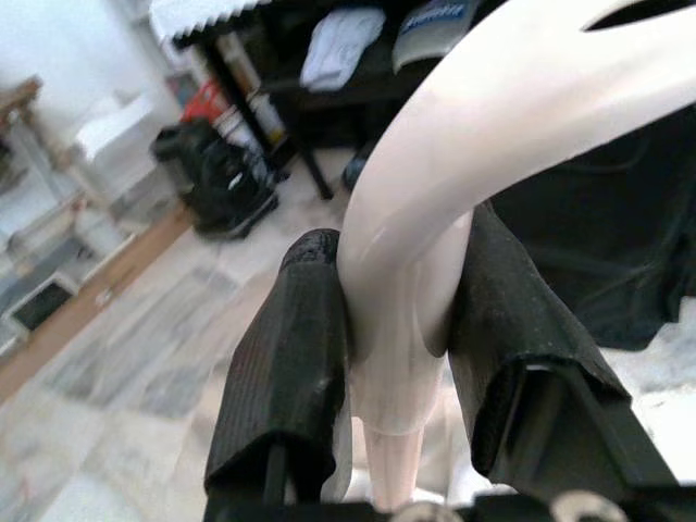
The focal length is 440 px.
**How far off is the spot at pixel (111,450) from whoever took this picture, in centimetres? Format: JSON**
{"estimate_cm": 106.7}

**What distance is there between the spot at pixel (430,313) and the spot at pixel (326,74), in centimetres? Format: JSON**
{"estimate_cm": 108.3}

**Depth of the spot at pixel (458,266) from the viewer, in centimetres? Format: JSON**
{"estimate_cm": 6.8}

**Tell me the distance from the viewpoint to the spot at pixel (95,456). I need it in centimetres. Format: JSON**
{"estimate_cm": 107.5}

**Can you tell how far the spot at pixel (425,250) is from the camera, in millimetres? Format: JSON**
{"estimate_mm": 65}

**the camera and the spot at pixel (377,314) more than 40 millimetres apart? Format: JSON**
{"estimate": true}

